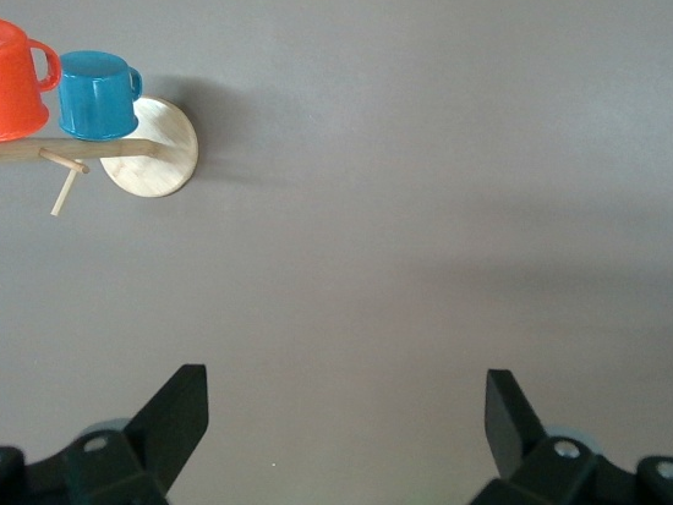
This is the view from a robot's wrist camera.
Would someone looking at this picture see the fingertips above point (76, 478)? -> Yes
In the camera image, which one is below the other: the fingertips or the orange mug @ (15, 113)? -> The fingertips
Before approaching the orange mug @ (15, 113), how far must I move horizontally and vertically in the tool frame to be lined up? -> 257 mm to the left / 122 mm up
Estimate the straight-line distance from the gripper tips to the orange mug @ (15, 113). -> Approximately 344 mm
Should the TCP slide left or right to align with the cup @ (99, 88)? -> Left
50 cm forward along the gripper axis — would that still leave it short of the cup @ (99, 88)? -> No
